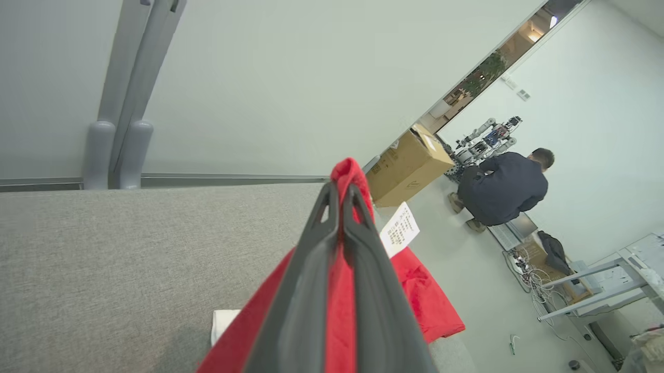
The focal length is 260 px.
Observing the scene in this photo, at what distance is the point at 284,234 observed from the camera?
0.35 metres

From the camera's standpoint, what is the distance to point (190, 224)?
276mm

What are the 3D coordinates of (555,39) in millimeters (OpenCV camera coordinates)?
(2711, -1669, 2905)

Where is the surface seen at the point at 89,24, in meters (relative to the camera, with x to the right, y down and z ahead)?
(-0.321, -0.203, 0.316)

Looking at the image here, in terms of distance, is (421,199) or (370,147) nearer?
(370,147)

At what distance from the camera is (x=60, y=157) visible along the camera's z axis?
418 millimetres

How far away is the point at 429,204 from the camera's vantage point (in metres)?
2.15

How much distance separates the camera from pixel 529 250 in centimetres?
271.7

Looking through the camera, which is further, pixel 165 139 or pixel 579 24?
pixel 579 24

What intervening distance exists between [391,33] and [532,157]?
223.1 cm

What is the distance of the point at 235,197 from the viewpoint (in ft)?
1.14

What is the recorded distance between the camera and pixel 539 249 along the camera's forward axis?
2669mm

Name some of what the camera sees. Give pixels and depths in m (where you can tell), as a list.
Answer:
- person (501, 188): 1.978 m
- white care label (399, 230)
- cardboard box (409, 166): 1.170 m

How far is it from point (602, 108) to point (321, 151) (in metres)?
3.60

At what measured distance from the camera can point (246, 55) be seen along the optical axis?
0.48 metres

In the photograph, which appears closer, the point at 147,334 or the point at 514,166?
the point at 147,334

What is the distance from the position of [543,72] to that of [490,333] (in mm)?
3154

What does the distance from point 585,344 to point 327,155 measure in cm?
331.0
